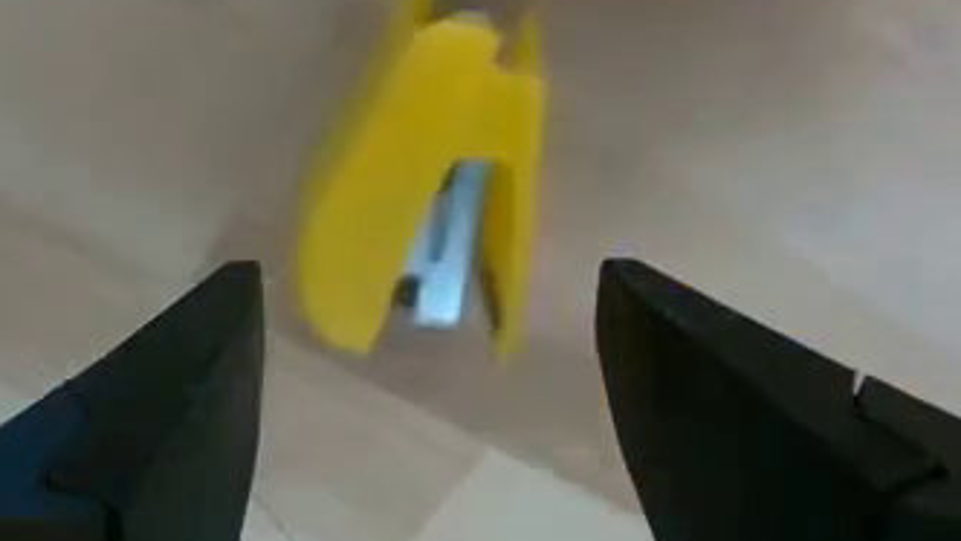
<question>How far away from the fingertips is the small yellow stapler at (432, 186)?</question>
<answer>About 17 mm straight-line.</answer>
